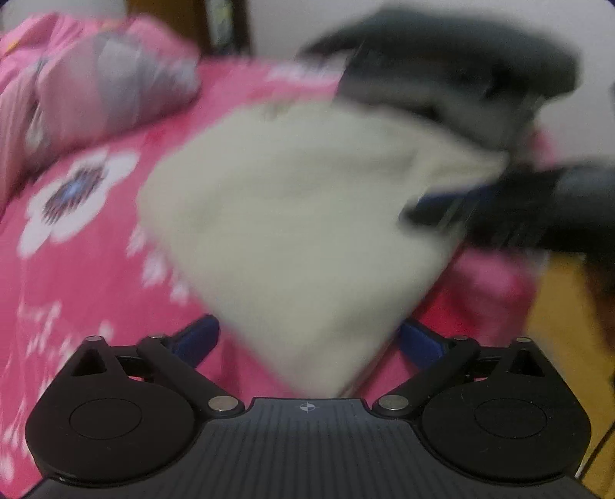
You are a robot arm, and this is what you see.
Depth-wise, which is further back, the surface at <422, 55> or the surface at <310, 270>? The surface at <422, 55>.
please estimate depth for the surface at <418, 354> 11.8 centimetres.
The surface at <316, 91> is further than the surface at <288, 256> by how much? 32.0 centimetres.
Determine whether the surface at <439, 382> is located at a distance greater than 3 centimetres from the camera. Yes.
